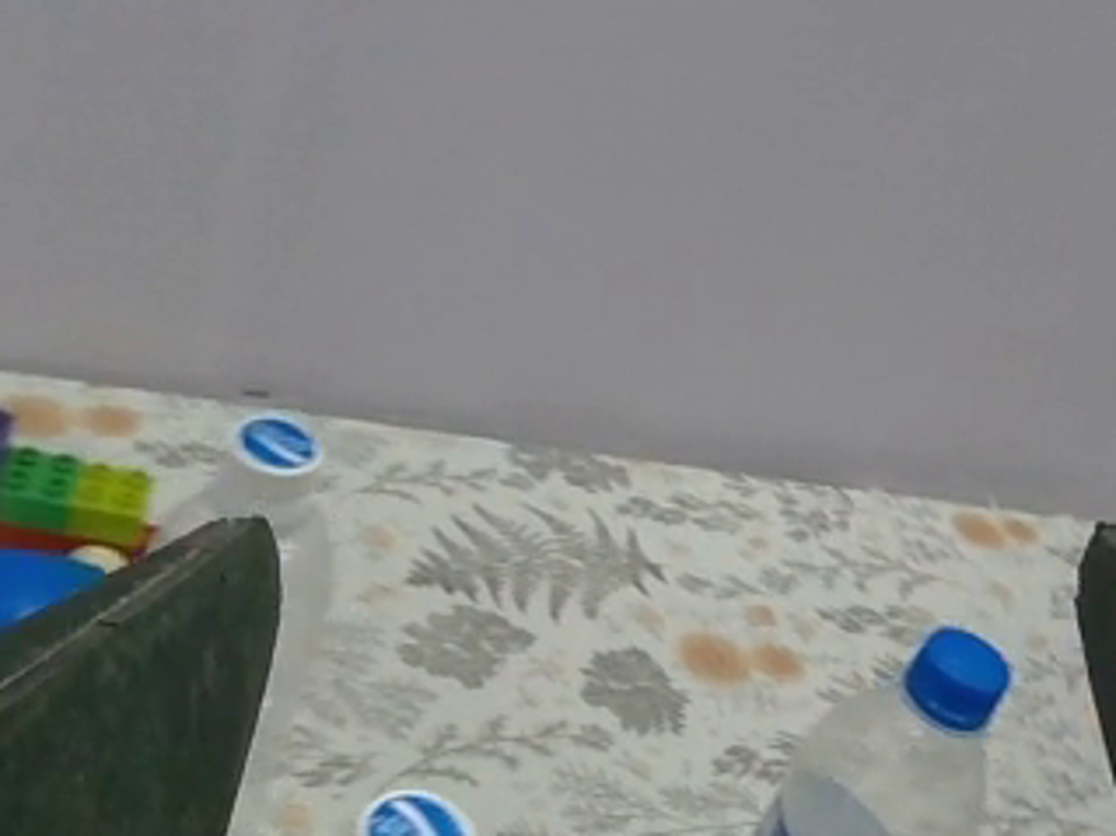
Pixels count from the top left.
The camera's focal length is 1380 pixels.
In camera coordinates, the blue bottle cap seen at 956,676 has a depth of four hundred nineteen millimetres.
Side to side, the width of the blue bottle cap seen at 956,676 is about twenty-nine millimetres.
